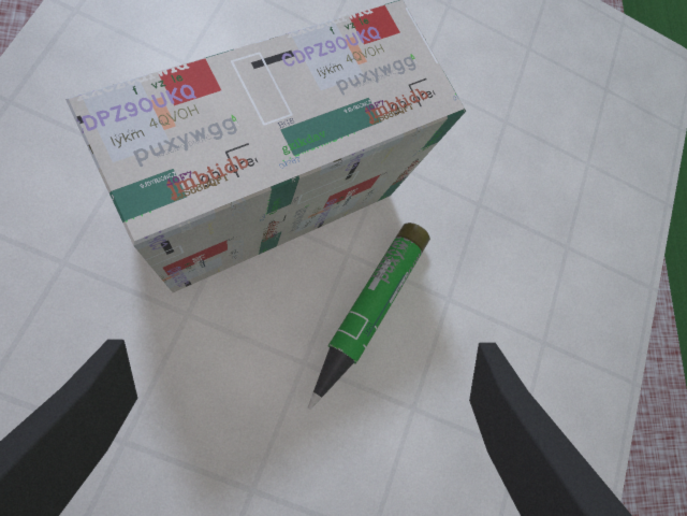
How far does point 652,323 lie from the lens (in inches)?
9.92

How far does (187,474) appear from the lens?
7.32 inches

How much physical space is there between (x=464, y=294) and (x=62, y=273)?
182mm

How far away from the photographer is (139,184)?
0.126 metres

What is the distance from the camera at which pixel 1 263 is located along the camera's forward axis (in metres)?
0.188

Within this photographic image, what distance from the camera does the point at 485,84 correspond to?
26.4cm

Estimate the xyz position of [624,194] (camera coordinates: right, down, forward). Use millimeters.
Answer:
(163, -37, 268)

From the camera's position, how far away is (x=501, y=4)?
0.920 ft

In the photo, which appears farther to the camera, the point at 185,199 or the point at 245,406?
the point at 245,406

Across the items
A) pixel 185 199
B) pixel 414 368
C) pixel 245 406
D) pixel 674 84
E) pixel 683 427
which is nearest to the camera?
pixel 185 199

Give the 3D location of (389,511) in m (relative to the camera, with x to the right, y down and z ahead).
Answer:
(0.020, 0.109, 0.200)

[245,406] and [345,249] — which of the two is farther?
[345,249]

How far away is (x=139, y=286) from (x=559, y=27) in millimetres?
284

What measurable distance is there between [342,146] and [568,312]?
0.166 m

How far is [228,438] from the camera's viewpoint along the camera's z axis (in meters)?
0.192

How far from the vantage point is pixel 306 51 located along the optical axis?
0.147 m

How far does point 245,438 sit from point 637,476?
0.638 feet
